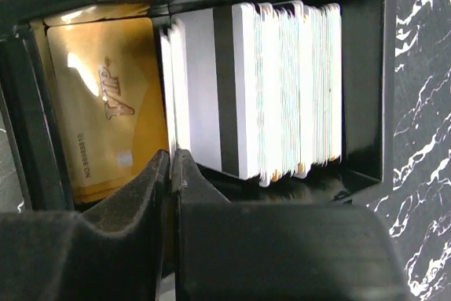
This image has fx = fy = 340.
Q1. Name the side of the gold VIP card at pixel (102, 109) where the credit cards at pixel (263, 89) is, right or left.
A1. right

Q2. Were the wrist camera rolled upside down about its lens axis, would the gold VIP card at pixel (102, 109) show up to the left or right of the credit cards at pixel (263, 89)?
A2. right

